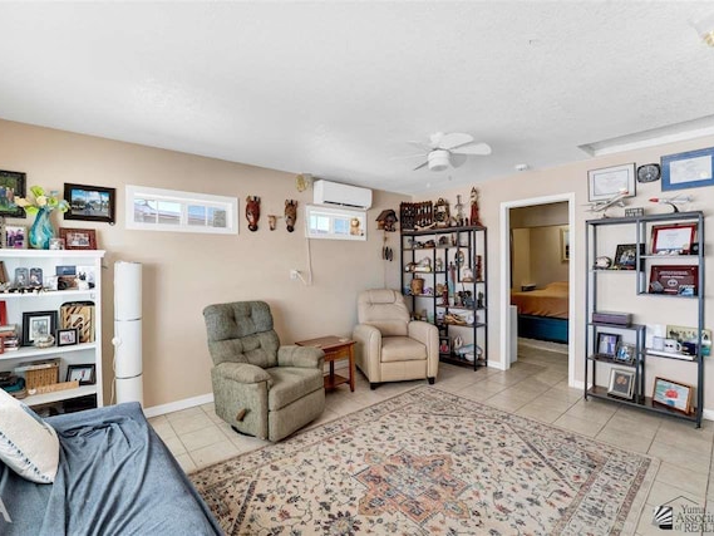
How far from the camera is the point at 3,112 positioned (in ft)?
7.84

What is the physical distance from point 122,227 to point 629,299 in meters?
4.83

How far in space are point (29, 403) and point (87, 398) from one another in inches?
16.0

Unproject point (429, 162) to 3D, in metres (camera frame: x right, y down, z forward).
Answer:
(0.60, -0.88, 2.90)

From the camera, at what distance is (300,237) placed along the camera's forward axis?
4192 mm

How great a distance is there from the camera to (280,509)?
1952mm

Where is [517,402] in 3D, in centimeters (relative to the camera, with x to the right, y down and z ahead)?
(158, 133, 348)

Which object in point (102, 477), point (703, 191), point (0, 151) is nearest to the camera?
point (102, 477)

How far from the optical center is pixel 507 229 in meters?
4.49

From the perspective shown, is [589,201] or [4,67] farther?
[589,201]

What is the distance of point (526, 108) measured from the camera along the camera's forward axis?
8.19 feet

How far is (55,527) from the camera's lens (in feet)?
3.74

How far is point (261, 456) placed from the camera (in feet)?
8.12

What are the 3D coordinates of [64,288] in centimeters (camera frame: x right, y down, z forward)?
(-230, 16, 263)

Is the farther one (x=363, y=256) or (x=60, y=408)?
(x=363, y=256)

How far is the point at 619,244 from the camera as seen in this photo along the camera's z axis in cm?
356

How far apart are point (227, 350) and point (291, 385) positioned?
0.73 m

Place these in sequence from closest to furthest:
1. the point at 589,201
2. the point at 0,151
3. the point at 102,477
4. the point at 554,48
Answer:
the point at 102,477 < the point at 554,48 < the point at 0,151 < the point at 589,201

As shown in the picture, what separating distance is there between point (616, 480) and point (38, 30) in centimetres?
405

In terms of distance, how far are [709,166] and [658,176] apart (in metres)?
0.33

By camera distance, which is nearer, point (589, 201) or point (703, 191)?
point (703, 191)

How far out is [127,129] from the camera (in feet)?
8.95

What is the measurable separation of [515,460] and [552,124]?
253 centimetres
